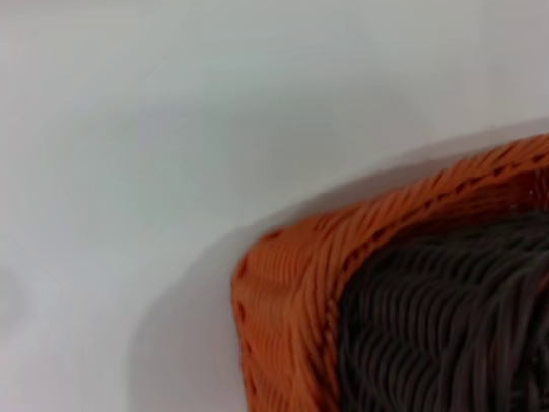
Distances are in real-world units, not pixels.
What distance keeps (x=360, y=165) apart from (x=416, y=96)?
5.2 centimetres

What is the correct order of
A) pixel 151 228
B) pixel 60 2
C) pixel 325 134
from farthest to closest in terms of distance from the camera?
1. pixel 325 134
2. pixel 151 228
3. pixel 60 2

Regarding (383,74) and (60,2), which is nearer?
(60,2)

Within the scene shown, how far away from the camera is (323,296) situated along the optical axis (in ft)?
0.698

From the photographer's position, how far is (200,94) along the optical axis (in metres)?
0.263

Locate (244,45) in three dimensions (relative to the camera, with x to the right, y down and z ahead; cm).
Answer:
(-1.3, -7.1, 27.0)

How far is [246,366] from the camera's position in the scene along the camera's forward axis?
0.963 feet

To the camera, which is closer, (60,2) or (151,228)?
(60,2)

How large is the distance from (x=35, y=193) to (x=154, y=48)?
0.073 m

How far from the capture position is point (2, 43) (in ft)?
0.707

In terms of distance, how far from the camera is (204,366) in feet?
0.964

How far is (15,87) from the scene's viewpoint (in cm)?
22.1

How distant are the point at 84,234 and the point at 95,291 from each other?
2.5 cm

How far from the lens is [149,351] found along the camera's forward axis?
0.275m

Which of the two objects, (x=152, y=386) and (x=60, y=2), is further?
(x=152, y=386)

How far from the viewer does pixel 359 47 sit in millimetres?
309

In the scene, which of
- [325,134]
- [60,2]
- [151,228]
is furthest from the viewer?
[325,134]

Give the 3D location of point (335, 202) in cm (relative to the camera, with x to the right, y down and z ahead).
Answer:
(3.2, -0.2, 32.1)

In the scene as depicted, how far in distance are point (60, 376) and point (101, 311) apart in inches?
1.21

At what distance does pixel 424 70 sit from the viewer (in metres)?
0.338

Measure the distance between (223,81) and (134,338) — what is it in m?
0.119

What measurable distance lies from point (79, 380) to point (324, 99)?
6.68 inches

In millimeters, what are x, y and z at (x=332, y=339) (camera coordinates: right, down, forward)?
(20, 47, 215)
